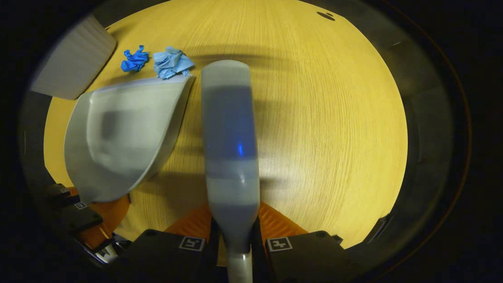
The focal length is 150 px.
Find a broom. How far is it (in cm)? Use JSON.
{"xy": [230, 143], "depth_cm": 8.3}
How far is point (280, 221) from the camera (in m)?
0.09
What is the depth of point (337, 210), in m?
0.14
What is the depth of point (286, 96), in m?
0.15
